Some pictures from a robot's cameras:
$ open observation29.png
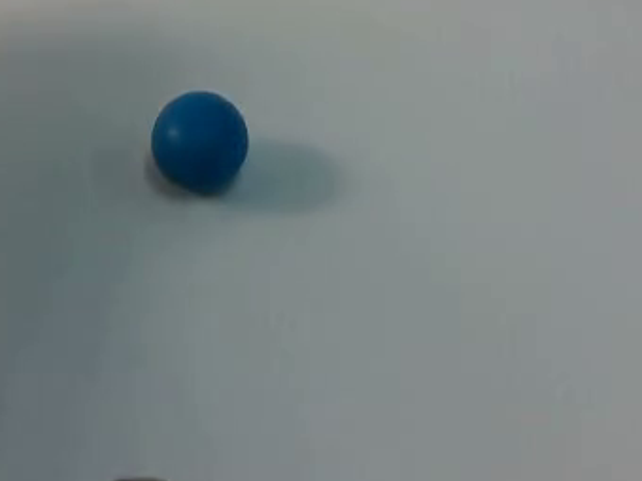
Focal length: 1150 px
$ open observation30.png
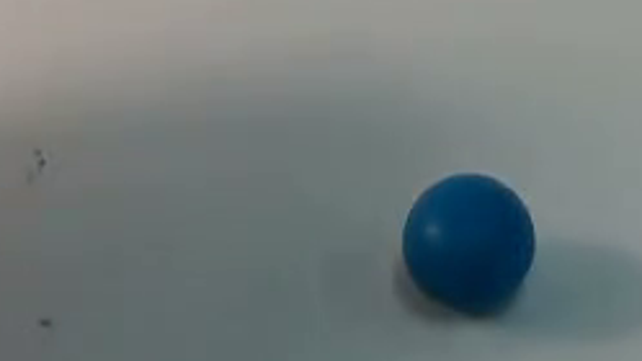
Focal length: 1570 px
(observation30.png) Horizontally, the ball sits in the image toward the right.
